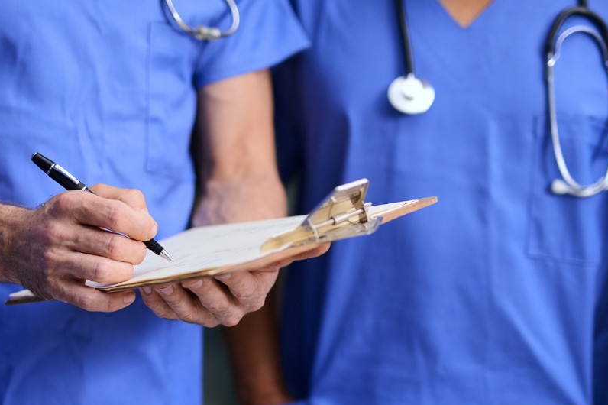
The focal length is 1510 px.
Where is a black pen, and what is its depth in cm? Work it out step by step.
Position in the image: (82, 187)
Endpoints: (32, 155), (174, 261)
Span in the image = √((174 - 32)² + (261 - 155)²) = 177 px
Actual span ≈ 13.4 cm
Distance from the camera = focal length × actual span / span in the image = 1510 × 13.4 / 177 = 114.3 cm
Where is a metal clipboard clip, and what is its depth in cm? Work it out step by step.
Position in the image: (334, 218)
Endpoints: (261, 251), (369, 202)
Span in the image = √((369 - 261)² + (251 - 202)²) = 119 px
Actual span ≈ 8.0 cm
Distance from the camera = focal length × actual span / span in the image = 1510 × 8.0 / 119 = 101.5 cm
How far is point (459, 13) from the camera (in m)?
1.39
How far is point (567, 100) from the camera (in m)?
1.37
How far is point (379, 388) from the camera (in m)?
1.42
